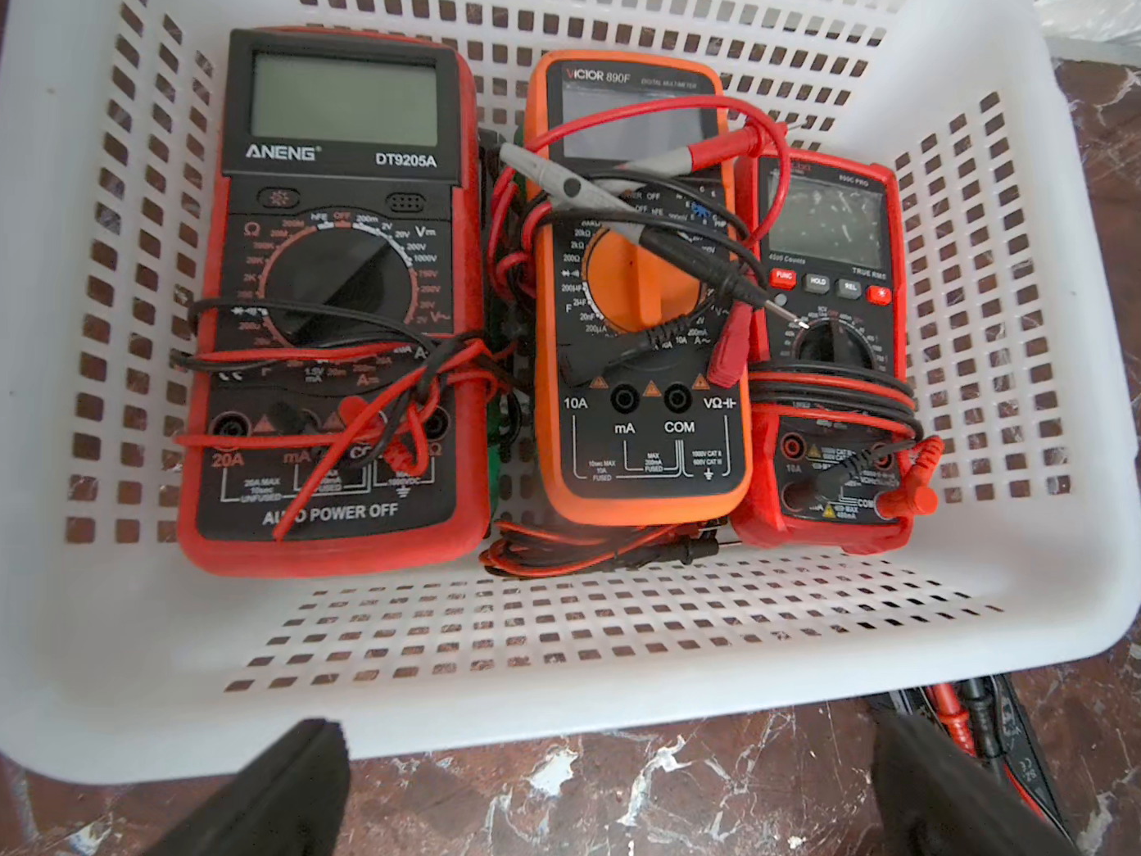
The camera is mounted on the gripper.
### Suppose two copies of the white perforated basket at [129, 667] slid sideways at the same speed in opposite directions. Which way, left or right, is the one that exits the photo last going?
Right.

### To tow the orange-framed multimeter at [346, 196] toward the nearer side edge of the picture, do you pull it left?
Yes.

